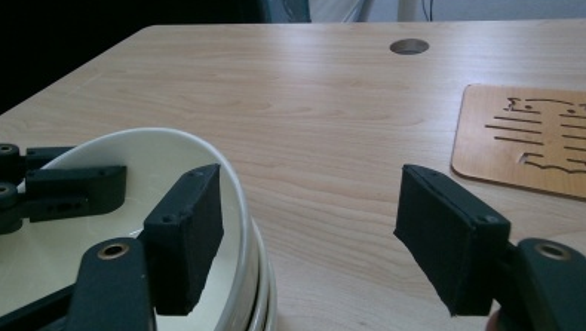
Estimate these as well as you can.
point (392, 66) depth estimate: 15.8 inches
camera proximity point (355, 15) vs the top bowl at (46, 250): The top bowl at (46, 250)
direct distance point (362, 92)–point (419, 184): 11.6 inches
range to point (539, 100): 12.1 inches
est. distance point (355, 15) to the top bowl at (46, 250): 73.0 inches
